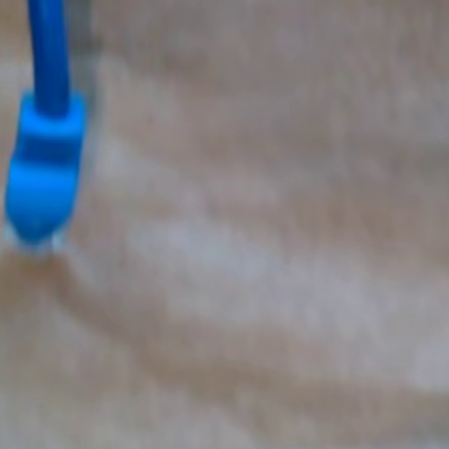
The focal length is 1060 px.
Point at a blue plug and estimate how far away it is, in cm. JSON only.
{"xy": [42, 177], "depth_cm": 20.2}
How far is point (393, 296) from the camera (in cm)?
22.1
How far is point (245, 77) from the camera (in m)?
0.20
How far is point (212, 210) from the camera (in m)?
0.21
